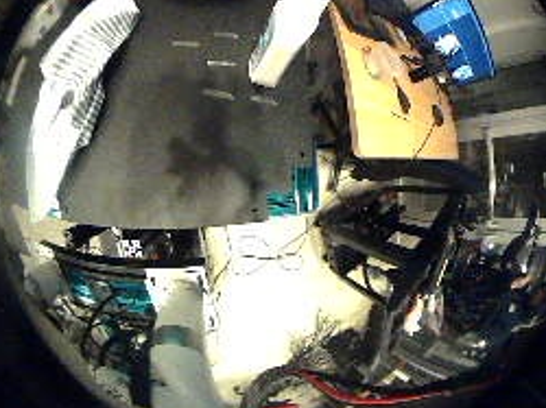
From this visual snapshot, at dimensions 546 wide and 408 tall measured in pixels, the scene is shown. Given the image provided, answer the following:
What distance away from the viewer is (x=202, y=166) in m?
0.24

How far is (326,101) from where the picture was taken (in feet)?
3.72

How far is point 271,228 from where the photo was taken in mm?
1227

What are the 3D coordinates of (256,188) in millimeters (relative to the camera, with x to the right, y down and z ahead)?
(-28, -25, 274)

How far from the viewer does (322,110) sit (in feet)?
3.70

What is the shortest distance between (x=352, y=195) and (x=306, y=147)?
128.1 centimetres

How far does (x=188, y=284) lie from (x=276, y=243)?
37.58 inches

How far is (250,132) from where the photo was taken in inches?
10.01

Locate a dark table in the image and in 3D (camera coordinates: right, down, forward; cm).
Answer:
(191, 110), at (-13.5, -14.2, 21.9)

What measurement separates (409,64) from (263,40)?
0.81 meters

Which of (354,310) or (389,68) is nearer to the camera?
(389,68)

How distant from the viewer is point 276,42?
13.0 cm

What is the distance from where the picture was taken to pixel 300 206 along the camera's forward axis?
12.70 inches

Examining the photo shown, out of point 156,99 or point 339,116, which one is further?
point 339,116

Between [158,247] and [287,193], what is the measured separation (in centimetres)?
68.5

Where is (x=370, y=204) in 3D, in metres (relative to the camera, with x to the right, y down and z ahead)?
(0.778, 0.026, 1.198)

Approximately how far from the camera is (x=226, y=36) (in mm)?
202

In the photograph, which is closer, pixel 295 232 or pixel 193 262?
pixel 193 262
